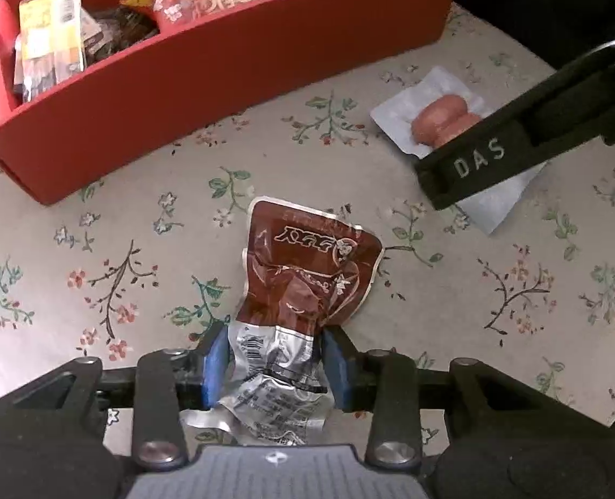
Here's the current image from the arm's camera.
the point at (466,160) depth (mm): 133
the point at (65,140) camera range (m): 0.17
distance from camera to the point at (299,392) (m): 0.14
